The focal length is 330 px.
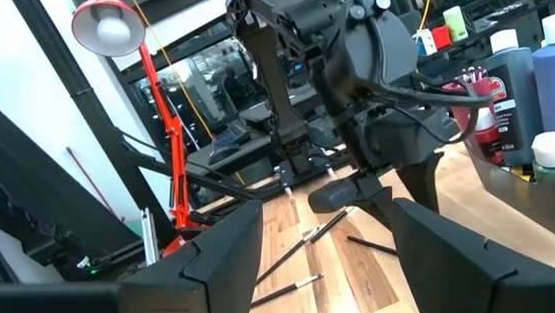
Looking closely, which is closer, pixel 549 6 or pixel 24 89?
pixel 549 6

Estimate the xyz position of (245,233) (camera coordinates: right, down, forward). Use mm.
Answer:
(-8, 19, 81)

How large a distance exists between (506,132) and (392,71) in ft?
0.713

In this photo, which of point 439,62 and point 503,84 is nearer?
point 503,84

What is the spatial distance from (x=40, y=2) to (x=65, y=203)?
8.277 feet

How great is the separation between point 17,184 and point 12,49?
145.9cm

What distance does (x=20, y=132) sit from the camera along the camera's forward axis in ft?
9.708

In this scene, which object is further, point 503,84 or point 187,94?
point 187,94

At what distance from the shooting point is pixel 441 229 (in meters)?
0.078

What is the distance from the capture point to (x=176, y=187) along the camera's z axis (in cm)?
70.9

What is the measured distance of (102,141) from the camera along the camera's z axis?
2.394 feet

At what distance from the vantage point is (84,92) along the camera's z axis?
712mm

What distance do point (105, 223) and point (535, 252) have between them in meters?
3.307

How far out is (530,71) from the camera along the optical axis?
14.00 inches

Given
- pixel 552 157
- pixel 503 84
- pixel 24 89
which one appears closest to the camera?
pixel 552 157

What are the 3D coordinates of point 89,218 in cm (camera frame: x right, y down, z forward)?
(-159.2, 52.4, 291.5)

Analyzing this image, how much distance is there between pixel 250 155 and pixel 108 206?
298.2 centimetres

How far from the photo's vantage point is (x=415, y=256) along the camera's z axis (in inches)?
3.37

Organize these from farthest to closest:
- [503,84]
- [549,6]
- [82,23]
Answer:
[549,6] → [82,23] → [503,84]

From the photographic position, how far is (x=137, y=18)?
658mm

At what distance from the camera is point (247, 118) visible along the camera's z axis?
1.272 m

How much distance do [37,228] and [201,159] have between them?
0.629 m

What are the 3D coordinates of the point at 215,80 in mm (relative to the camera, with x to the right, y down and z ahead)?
(-666, -832, 3663)
